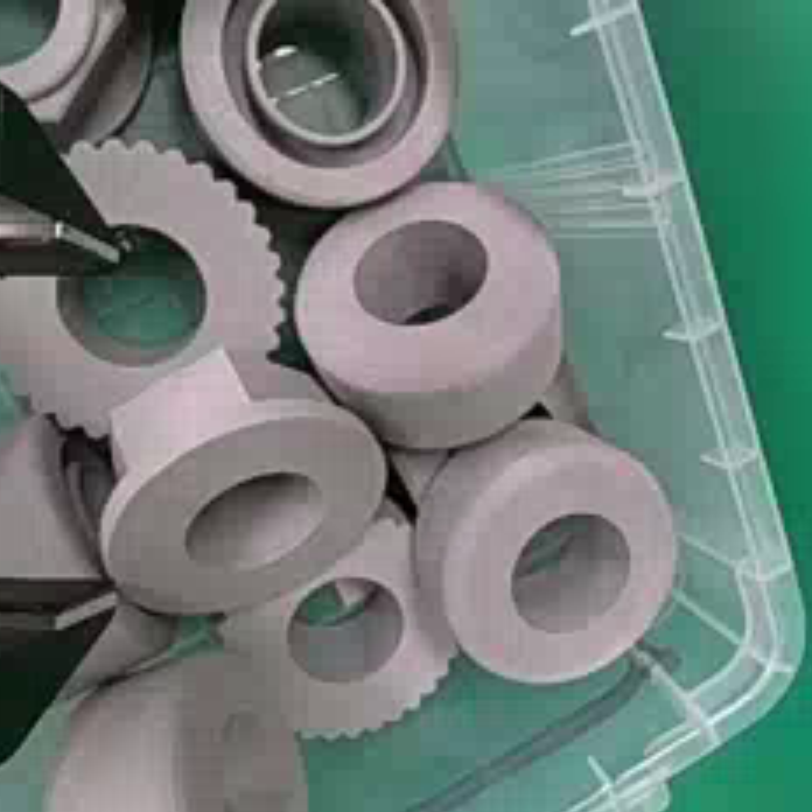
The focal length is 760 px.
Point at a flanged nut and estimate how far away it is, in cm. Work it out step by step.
Location: (250, 463)
Edge pixels: (106, 545), (354, 421)
Apparent size = sqrt((354 - 106)**2 + (545 - 421)**2) = 277 px
Real size ~ 8.6 cm
Distance from the camera = focal length * real size / apparent size = 760 * 8.6 / 277 = 23.6 cm
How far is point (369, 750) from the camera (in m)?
0.343
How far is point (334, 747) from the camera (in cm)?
35.2
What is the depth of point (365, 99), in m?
0.309
